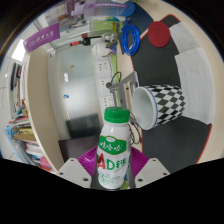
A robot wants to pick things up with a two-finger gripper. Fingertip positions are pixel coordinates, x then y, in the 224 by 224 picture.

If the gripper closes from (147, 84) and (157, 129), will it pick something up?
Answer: Yes

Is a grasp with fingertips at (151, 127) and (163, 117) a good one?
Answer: No

